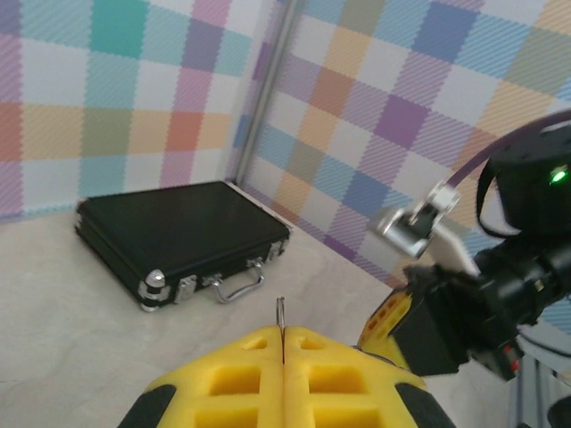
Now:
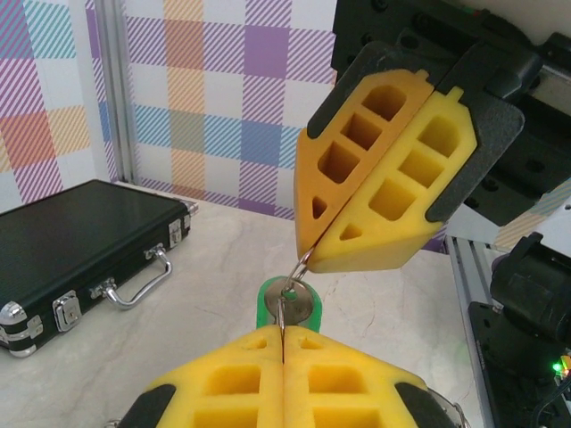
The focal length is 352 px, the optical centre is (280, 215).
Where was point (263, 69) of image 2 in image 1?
[392, 135]
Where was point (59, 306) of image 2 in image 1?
[183, 284]
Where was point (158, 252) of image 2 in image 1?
[257, 264]
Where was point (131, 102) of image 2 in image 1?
[266, 122]
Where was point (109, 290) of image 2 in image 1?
[216, 283]
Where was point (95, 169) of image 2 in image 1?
[217, 167]
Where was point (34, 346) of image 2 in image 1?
[157, 307]
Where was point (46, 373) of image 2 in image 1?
[160, 331]
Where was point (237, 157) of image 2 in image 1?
[339, 199]
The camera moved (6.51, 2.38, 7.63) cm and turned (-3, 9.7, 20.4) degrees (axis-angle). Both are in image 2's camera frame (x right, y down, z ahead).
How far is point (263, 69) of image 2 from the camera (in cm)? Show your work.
Same point in image 1: (392, 135)
Lens distortion: small
Without the rotation = (392, 135) rotated by (3, -9.7, -20.4) degrees = (295, 95)
Disparity in x = 295 - 263 = 32 px
Pixels from centre = 295 - 280 = 15 px
Depth = (focal length × move right - pixels from centre × move ahead) / disparity = (352 × 6.51 - 15 × 7.63) / 32 = (2291.52 - 114.45) / 32 = 2177.07 / 32 = 68.0 cm
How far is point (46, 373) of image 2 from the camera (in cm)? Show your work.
Same point in image 1: (160, 331)
Lens distortion: small
Without the rotation = (160, 331) rotated by (3, -9.7, -20.4) degrees = (142, 365)
Disparity in x = 142 - 46 = 96 px
Pixels from centre = 142 - 280 = -138 px
Depth = (focal length × move right - pixels from centre × move ahead) / disparity = (352 × 6.51 - (-138) × 7.63) / 96 = (2291.52 - (-1052.94)) / 96 = 3344.46 / 96 = 34.8 cm
